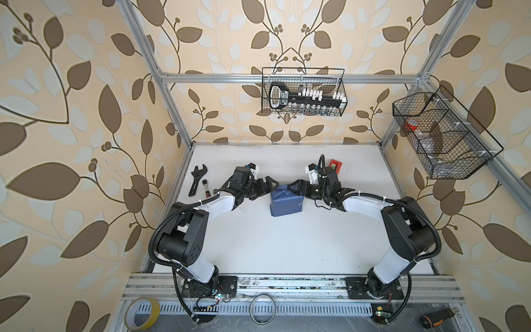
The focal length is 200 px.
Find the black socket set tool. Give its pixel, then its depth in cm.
(304, 101), 86.9 cm
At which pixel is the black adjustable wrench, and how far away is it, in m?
(197, 173), 1.080 m
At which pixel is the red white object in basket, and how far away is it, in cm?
(411, 123), 89.7 cm
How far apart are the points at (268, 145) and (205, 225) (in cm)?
80.1
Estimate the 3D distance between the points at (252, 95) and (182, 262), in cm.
80.1
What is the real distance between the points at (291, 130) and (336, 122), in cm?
25.3
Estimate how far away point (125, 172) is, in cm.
75.0
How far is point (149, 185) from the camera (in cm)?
89.7
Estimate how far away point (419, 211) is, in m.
0.501
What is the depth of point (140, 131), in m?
0.840
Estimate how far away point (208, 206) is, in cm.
54.4
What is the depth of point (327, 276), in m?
0.784
